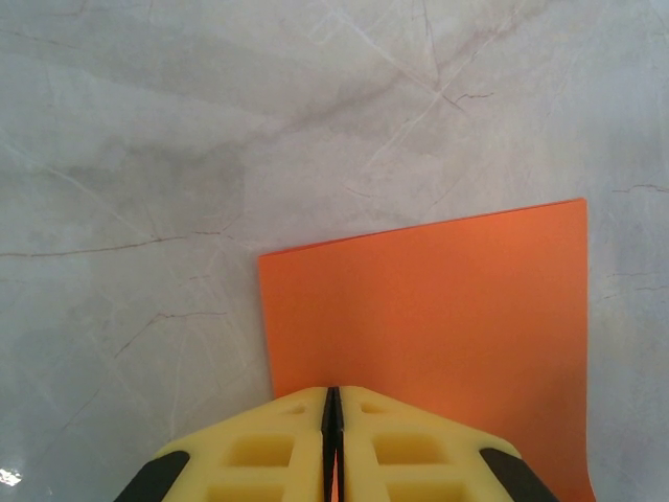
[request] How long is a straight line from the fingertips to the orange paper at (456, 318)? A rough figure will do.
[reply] Something like 0.04 m.
